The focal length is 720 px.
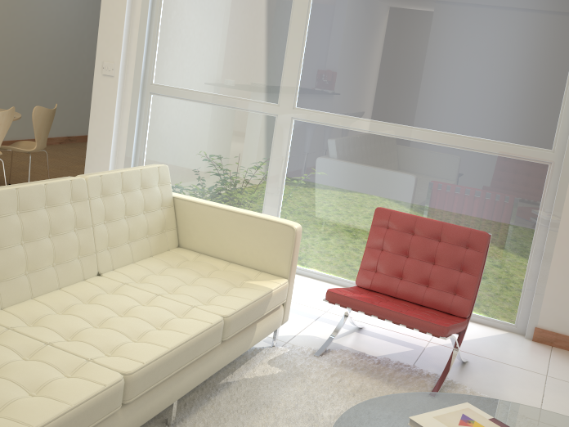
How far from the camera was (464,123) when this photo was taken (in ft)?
16.6

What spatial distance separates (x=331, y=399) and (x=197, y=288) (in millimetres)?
866

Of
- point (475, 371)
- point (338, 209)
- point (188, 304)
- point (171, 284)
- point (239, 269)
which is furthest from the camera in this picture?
point (338, 209)

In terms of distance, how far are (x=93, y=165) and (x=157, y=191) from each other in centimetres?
223

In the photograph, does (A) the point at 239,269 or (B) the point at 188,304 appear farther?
(A) the point at 239,269

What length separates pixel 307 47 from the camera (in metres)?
5.41

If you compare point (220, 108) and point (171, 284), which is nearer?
point (171, 284)

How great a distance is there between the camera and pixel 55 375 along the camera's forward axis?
2.54 m

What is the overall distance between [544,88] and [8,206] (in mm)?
3487

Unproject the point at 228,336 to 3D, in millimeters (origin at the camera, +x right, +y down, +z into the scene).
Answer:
(-263, 573, 3393)

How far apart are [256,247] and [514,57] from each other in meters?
2.23

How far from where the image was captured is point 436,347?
463 cm

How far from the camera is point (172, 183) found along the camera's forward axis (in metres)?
6.03

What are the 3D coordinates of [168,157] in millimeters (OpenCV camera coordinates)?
(-971, -470, 6013)

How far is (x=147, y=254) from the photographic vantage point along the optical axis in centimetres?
398

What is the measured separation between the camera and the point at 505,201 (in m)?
5.03

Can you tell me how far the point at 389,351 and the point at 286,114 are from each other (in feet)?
6.66

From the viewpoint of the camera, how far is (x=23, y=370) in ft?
8.23

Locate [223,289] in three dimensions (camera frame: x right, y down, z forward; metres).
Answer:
(-0.31, 0.39, 3.72)

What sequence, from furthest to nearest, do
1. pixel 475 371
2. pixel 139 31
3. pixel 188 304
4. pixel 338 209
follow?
pixel 139 31 > pixel 338 209 > pixel 475 371 > pixel 188 304

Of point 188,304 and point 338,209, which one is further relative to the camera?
point 338,209

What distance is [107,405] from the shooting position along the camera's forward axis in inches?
99.3

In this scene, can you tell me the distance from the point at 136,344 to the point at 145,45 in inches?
142
